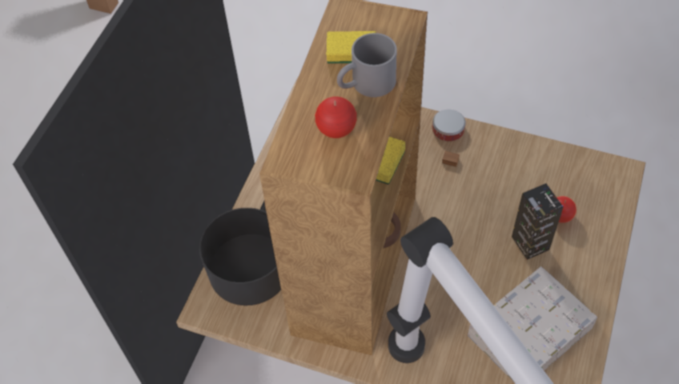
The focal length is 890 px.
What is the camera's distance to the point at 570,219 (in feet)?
6.928

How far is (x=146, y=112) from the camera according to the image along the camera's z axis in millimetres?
2048

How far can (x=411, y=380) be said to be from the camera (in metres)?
1.932

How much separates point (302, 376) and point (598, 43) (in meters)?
1.803

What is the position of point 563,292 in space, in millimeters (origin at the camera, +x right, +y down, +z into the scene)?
(498, 224, 1973)

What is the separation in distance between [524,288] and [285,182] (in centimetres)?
75.4

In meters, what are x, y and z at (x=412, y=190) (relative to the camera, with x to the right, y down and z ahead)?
(0.178, -0.005, 2.158)

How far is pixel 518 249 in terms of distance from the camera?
2.105 m

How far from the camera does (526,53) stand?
352.0 cm

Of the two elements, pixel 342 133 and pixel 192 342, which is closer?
pixel 342 133

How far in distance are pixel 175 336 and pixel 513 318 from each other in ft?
3.639

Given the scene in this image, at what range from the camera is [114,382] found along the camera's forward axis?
9.208 ft

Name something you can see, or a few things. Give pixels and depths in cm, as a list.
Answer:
- pot (241, 257): 211.5 cm
- block (450, 158): 223.5 cm

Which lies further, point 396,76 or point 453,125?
point 453,125

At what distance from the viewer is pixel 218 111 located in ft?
8.108

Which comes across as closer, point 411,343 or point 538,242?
point 411,343

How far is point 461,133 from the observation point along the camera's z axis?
7.470 ft

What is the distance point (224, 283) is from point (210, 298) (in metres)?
0.114
